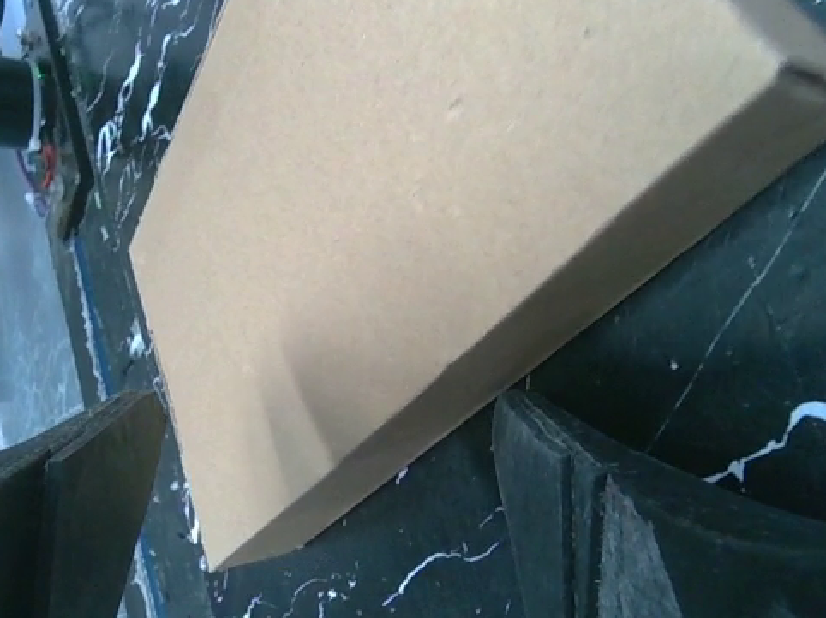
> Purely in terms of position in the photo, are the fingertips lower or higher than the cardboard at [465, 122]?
The fingertips are lower in the photo.
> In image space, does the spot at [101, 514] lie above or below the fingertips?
The spot at [101, 514] appears below the fingertips in the shot.
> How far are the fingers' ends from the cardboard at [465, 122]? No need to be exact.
About 3 in straight-line.
